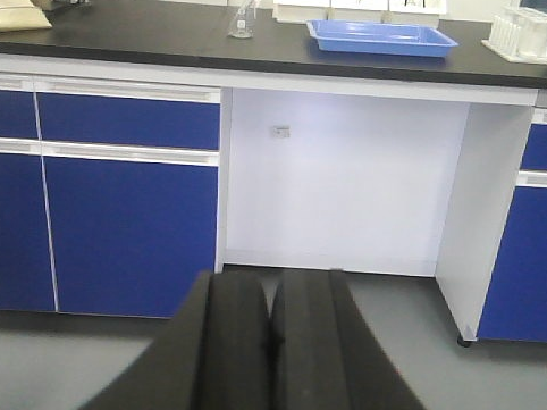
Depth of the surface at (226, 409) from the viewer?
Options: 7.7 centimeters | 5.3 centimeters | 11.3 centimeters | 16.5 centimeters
7.7 centimeters

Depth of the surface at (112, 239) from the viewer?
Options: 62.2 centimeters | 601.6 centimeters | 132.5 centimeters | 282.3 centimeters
132.5 centimeters

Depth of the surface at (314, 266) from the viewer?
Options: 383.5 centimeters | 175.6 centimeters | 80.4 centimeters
175.6 centimeters

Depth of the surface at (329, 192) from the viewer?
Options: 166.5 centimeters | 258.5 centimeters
166.5 centimeters

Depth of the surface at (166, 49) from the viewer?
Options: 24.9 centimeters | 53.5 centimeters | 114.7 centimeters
114.7 centimeters

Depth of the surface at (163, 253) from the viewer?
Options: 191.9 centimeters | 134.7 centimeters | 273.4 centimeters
134.7 centimeters

